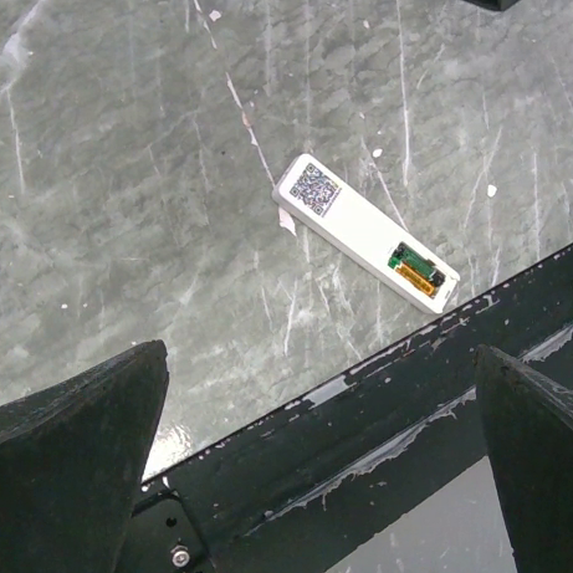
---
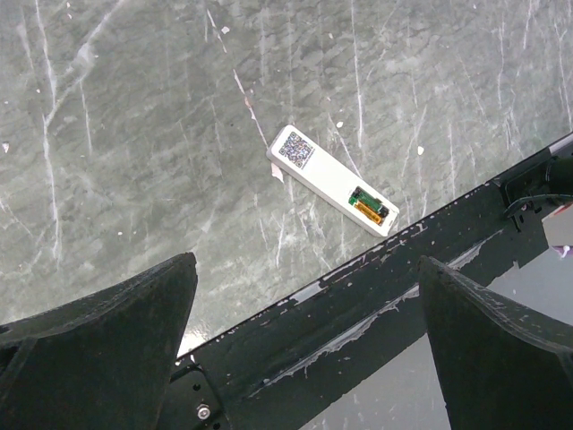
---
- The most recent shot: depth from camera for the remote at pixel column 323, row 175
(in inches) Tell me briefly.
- Measured from the camera, the remote at pixel column 323, row 175 is 14.7 in away.
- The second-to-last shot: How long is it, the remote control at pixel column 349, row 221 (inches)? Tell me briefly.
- Taking its longest dimension, the remote control at pixel column 349, row 221 measures about 5.8 in.
